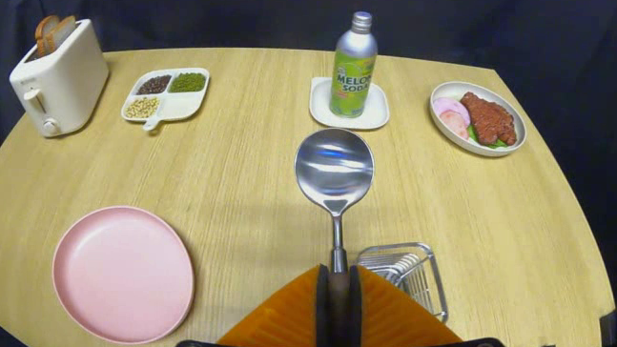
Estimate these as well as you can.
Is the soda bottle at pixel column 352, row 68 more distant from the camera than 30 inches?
No
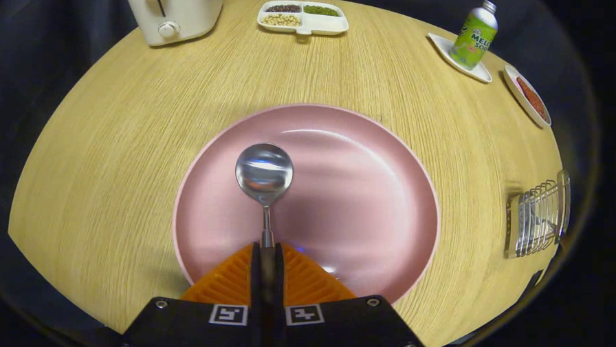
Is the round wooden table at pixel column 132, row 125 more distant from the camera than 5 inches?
Yes
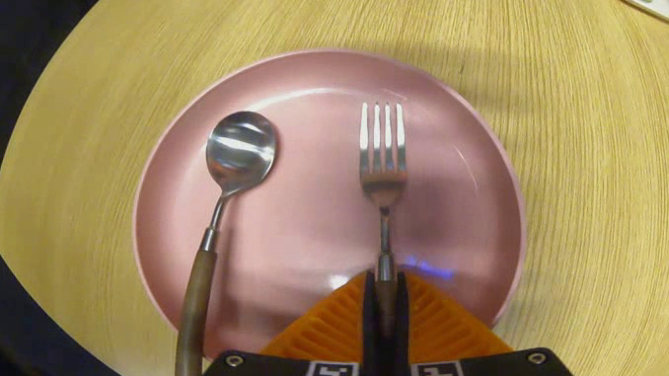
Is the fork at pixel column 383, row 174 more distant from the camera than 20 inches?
No
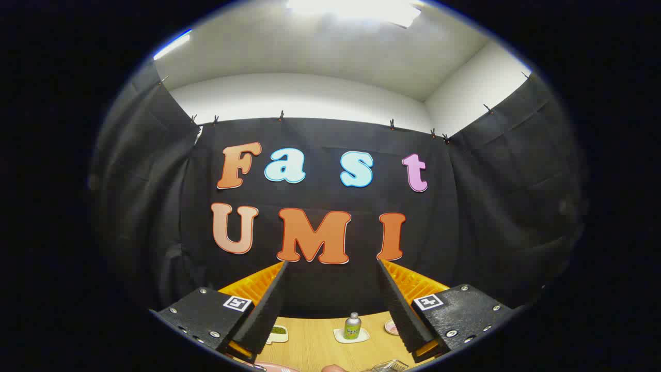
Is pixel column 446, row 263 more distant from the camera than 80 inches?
No
